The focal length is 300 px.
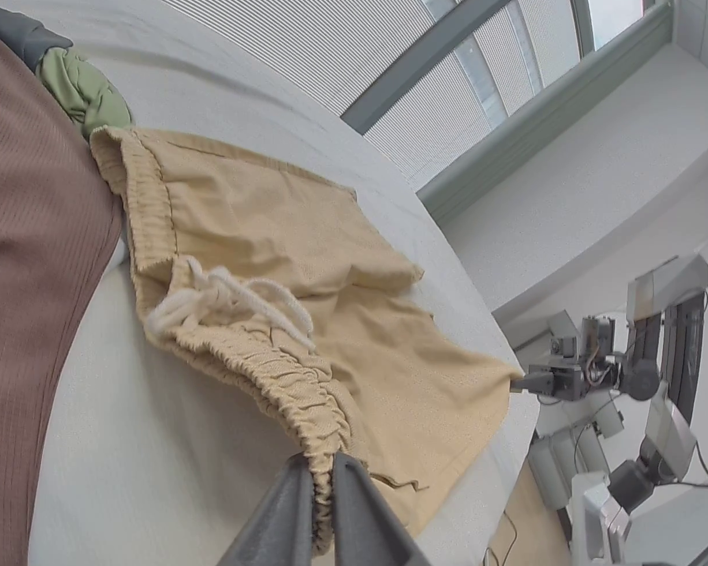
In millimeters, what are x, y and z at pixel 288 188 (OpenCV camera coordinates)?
(-87, -129, 391)

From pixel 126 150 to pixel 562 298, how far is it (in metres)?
2.83

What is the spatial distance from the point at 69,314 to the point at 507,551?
6.727 feet

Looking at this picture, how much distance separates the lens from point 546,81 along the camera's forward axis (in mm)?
1638

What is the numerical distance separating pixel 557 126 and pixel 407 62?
4.150 feet

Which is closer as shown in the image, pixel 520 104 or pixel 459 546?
pixel 459 546

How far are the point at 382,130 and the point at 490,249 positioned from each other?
119.2cm

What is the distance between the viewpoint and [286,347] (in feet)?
0.43

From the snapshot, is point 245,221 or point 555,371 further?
point 555,371

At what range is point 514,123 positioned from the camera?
1.68m

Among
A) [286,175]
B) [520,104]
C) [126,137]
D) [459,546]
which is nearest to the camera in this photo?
[126,137]

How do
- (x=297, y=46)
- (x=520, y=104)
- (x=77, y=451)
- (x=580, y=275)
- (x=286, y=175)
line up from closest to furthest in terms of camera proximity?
(x=77, y=451) → (x=286, y=175) → (x=297, y=46) → (x=520, y=104) → (x=580, y=275)

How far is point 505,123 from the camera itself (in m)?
1.72

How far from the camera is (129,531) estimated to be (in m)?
0.08

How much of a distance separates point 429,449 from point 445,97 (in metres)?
1.80

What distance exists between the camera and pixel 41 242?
97 mm

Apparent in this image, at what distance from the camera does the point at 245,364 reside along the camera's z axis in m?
0.11

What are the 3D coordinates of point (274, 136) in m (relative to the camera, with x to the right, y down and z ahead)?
(-0.135, -0.260, 0.487)

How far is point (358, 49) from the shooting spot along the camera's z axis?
3.985 feet

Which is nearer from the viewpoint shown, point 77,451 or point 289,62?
point 77,451

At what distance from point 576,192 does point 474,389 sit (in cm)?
218.6

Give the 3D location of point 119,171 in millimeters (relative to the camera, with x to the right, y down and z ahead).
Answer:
(-160, -81, 165)

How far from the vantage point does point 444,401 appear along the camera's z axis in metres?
0.34
